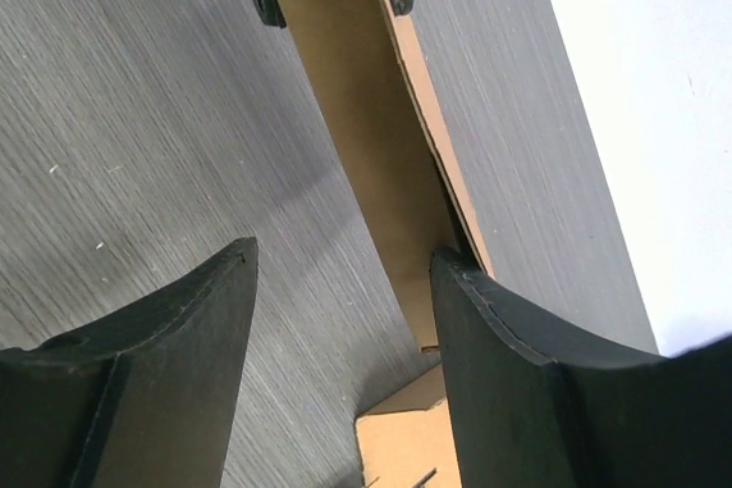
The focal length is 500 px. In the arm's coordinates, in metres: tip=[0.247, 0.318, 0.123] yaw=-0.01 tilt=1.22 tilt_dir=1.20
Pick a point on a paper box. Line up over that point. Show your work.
Paper box: pixel (362, 58)
Spot straight below the gripper: (180, 265)
Error right in the image ≈ -0.023 m (measured in the arm's xy plane; from this camera angle, the point appears right of the landing spot)
Error up in the image ≈ 0.044 m
Image right, in the arm's axes = (cos(yaw), sin(yaw)) = (cos(-0.01), sin(-0.01)) = (1.000, -0.010)
Image up, in the arm's axes = (-sin(yaw), cos(yaw)) = (0.010, 1.000)
Move = error right * image right + error up * image up = -0.023 * (1.000, -0.010) + 0.044 * (0.010, 1.000) = (-0.023, 0.044) m
Target = tip + move = (0.247, 0.318) + (-0.023, 0.044) = (0.224, 0.362) m
Distance to move = sqrt((-0.023)^2 + 0.044^2) = 0.050 m
Lined up already (within 0.02 m)? 0.050 >= 0.02, so no
